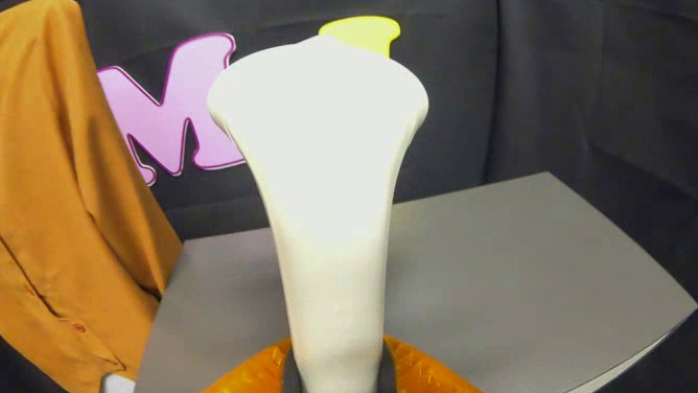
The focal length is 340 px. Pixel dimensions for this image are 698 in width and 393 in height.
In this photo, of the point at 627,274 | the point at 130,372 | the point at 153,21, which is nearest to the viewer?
the point at 627,274

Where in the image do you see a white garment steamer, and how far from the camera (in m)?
[329, 221], 0.107 m

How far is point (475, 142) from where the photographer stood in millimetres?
816

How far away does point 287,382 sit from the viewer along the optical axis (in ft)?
0.328

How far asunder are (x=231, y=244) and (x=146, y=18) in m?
0.525

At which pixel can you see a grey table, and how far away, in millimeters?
(522,283), 272 millimeters

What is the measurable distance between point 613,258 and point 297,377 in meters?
0.329

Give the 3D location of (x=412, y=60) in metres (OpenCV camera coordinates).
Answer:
(0.136, -0.333, 0.668)

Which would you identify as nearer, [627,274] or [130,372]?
[627,274]

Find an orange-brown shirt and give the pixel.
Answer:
[26,200]

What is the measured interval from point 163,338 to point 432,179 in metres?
0.714

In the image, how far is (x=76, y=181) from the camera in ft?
0.770

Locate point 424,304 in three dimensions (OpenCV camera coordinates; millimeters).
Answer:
(65, 107, 276)

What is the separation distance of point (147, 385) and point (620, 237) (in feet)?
1.634

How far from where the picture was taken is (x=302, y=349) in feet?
0.362

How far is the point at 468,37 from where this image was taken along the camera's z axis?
666 mm

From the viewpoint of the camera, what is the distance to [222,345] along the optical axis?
261 mm

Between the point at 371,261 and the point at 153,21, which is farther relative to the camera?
the point at 153,21

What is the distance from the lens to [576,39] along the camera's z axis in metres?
0.544

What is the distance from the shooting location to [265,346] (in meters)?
0.258
